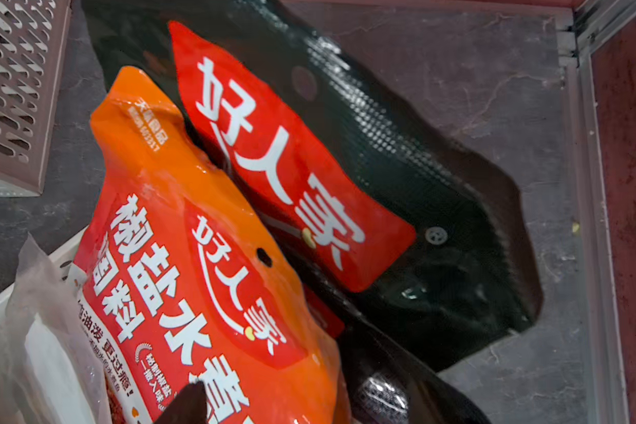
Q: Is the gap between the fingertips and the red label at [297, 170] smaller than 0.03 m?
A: No.
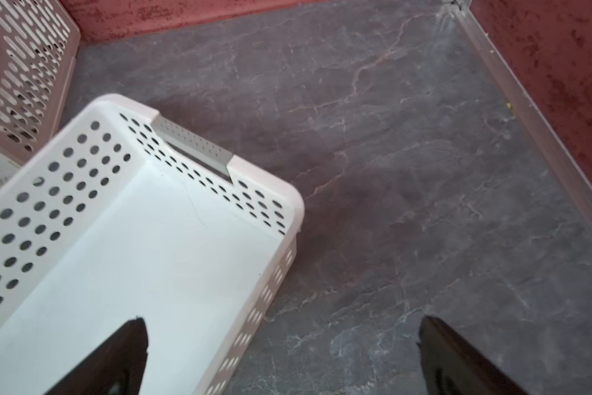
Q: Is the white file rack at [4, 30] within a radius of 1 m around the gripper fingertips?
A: Yes.
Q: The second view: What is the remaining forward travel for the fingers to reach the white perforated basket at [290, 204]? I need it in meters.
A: Roughly 0.091 m ahead of the tips.
